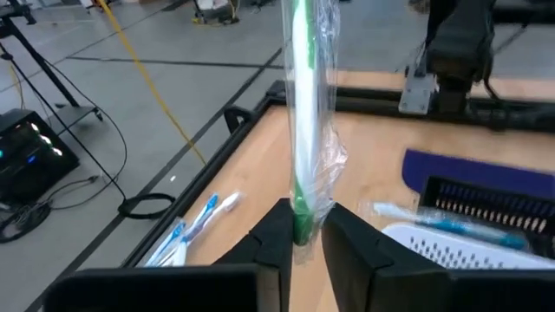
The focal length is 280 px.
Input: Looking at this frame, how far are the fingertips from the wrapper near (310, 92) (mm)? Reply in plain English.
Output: The separation between the fingertips and the wrapper near (310, 92) measures 44mm.
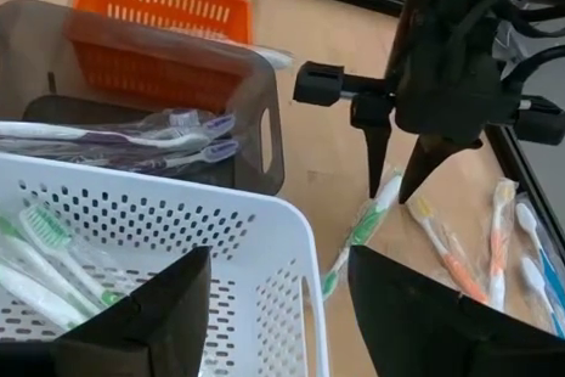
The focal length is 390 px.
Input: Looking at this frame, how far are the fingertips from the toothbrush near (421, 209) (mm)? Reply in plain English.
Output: The separation between the fingertips and the toothbrush near (421, 209) measures 317mm.
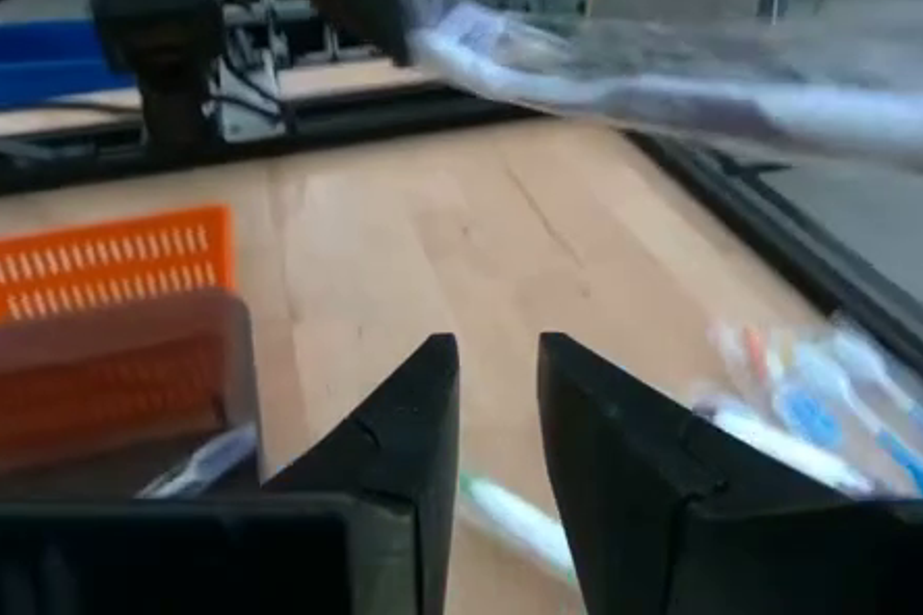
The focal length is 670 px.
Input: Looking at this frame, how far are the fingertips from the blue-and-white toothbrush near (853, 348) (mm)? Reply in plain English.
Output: The separation between the fingertips and the blue-and-white toothbrush near (853, 348) measures 316mm.
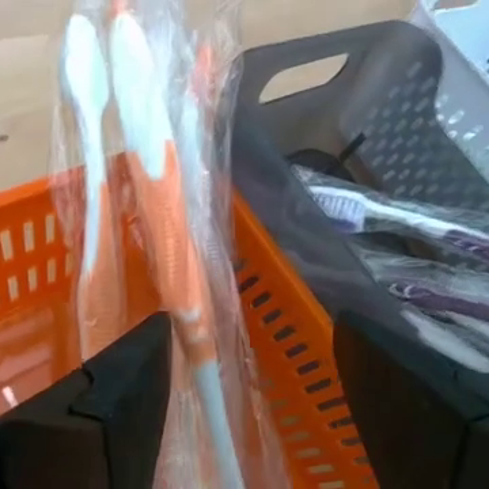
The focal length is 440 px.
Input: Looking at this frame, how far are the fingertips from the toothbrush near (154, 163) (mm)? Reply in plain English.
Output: The separation between the fingertips and the toothbrush near (154, 163) measures 51mm.
